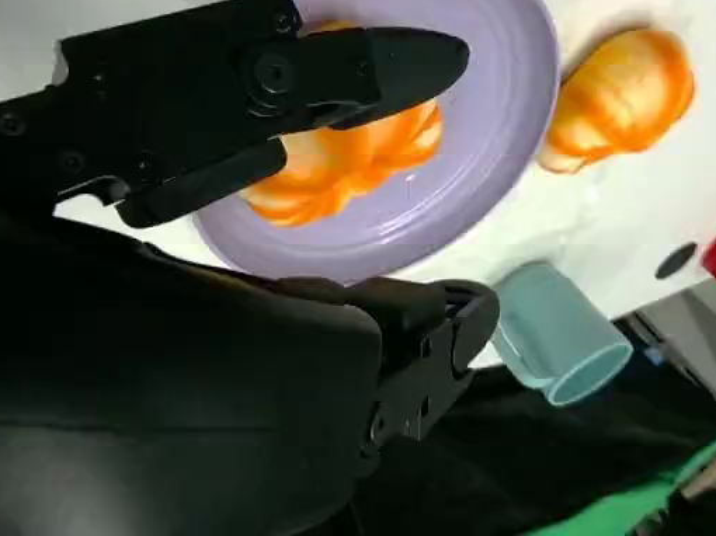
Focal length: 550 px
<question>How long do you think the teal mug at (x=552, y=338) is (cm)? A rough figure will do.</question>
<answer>I'd put the teal mug at (x=552, y=338) at 12 centimeters.</answer>
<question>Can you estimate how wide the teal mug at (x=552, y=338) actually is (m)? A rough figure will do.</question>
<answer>About 0.08 meters, judging by the image.</answer>
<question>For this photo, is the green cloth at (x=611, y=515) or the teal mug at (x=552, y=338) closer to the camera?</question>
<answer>The teal mug.</answer>
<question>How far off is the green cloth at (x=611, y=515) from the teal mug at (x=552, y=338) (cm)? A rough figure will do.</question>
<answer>My estimate is 74 centimeters.</answer>
